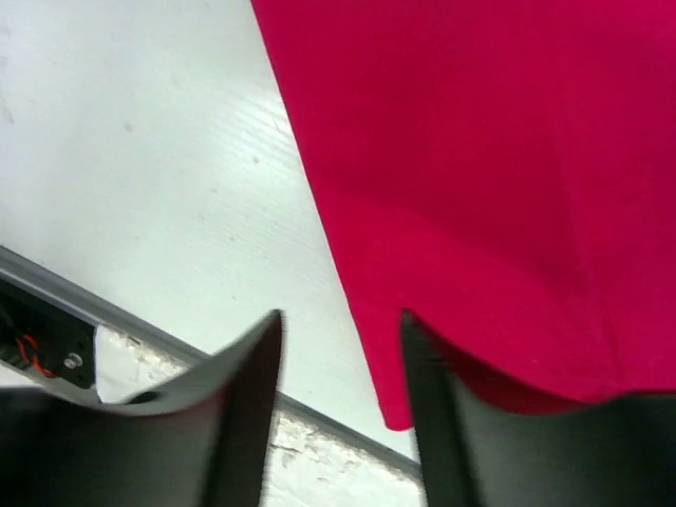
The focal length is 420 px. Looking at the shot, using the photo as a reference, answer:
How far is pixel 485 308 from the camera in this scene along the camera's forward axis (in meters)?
0.232

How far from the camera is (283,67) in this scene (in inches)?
8.17

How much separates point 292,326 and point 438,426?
0.199m

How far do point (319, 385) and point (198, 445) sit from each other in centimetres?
24.4

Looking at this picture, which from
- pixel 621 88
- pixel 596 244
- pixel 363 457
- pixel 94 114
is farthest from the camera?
pixel 363 457

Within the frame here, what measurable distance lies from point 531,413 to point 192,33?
0.774 ft

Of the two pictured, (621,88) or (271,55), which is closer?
(621,88)

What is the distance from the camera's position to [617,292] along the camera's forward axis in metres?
0.210

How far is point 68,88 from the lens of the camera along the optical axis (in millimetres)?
252

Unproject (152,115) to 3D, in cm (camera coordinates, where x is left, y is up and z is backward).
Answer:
(11.4, 8.5, -24.3)

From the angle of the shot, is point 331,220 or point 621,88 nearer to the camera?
point 621,88

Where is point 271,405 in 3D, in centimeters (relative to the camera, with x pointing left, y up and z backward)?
(2.2, -4.2, -12.1)

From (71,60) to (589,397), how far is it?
1.189ft

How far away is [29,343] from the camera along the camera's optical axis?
1.144 feet

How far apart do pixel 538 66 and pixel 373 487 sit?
300 millimetres

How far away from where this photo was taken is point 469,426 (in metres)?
0.070

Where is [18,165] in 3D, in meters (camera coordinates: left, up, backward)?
(0.232, 0.067, -0.291)

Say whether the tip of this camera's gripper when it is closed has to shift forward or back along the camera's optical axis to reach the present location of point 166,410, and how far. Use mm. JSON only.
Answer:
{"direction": "back", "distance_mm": 85}

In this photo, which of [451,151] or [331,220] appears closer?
[451,151]

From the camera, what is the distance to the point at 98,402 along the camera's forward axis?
1.240 feet

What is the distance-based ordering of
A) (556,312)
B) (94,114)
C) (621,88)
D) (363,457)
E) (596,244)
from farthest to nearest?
(363,457)
(94,114)
(556,312)
(596,244)
(621,88)

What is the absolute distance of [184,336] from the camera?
318 millimetres

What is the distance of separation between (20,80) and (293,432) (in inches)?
11.89

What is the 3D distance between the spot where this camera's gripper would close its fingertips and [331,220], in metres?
0.095

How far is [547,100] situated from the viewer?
18.1cm

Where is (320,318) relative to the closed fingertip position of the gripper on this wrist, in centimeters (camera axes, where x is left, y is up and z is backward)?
(1.6, -2.0, -12.2)

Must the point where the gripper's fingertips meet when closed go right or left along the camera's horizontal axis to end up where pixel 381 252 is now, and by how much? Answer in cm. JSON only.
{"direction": "right", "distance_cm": 2.1}
